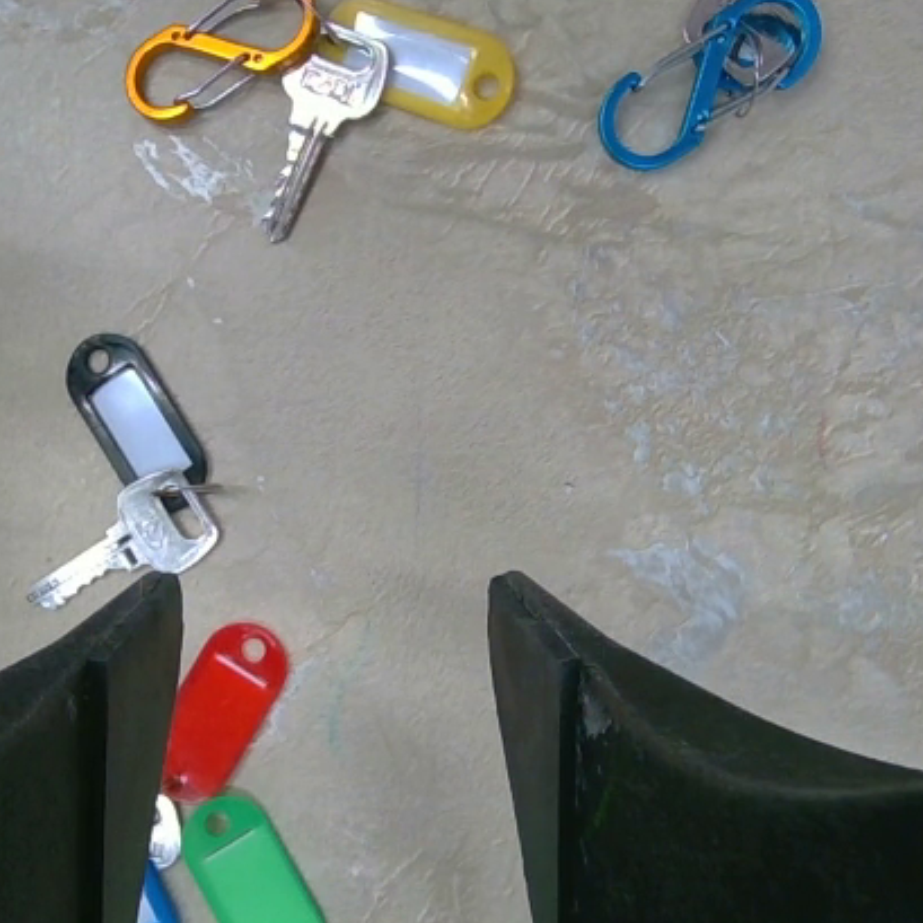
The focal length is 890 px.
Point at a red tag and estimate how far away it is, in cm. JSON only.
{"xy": [224, 705], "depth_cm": 21.9}
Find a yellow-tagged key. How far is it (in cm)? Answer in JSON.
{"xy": [416, 62], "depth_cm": 21.2}
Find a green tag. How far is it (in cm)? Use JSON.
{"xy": [253, 878], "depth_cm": 21.7}
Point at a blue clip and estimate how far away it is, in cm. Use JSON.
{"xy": [709, 80], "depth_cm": 19.9}
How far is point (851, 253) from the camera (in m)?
0.203
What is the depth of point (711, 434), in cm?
20.7
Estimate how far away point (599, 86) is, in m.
0.210
